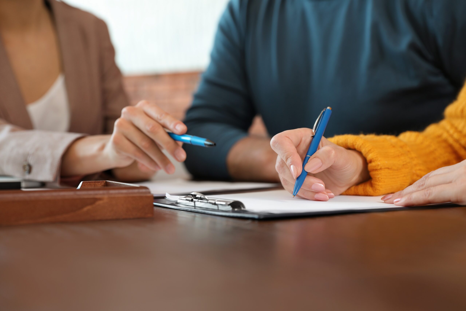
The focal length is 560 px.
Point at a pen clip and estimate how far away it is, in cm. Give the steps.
Position in the image: (317, 122)
Opposite edges: (311, 136), (324, 108)
Span in the image = sqrt((324 - 311)^2 + (136 - 108)^2) = 31 px
Physical span: about 4.2 cm
Depth = focal length * physical span / span in the image = 560 * 4.2 / 31 = 75.9 cm
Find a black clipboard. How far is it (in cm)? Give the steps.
Position in the image: (282, 215)
Opposite edges: (154, 203), (459, 205)
Span in the image = sqrt((459 - 154)^2 + (205 - 203)^2) = 305 px
Physical span: about 34.7 cm
Depth = focal length * physical span / span in the image = 560 * 34.7 / 305 = 63.7 cm
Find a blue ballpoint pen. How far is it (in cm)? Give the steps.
Position in the image: (313, 145)
Opposite edges: (293, 197), (328, 107)
Span in the image = sqrt((328 - 293)^2 + (197 - 107)^2) = 97 px
Physical span: about 12.8 cm
Depth = focal length * physical span / span in the image = 560 * 12.8 / 97 = 73.9 cm
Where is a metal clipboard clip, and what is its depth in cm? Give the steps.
Position in the image: (209, 202)
Opposite edges: (178, 198), (245, 207)
Span in the image = sqrt((245 - 178)^2 + (207 - 198)^2) = 68 px
Physical span: about 8.2 cm
Depth = focal length * physical span / span in the image = 560 * 8.2 / 68 = 67.5 cm
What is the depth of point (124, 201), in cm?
62.1
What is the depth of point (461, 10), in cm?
103.3
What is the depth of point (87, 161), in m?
1.03
